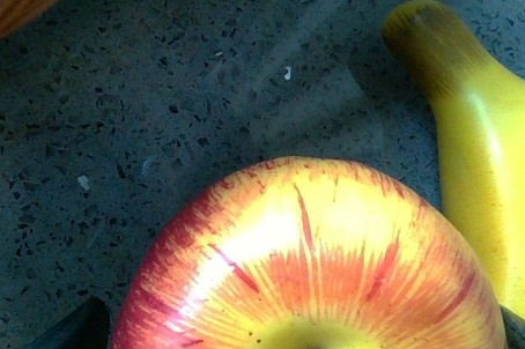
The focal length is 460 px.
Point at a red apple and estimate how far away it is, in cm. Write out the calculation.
Location: (300, 257)
Edge pixels: (118, 322), (501, 322)
Apparent size = 501 − 118 = 383 px
Real size ≈ 6.3 cm
Distance from the camera = focal length × real size ÷ apparent size = 460 × 6.3 ÷ 383 = 7.6 cm
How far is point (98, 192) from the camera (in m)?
0.123
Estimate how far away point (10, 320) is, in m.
0.120
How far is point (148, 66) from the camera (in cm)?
12.5
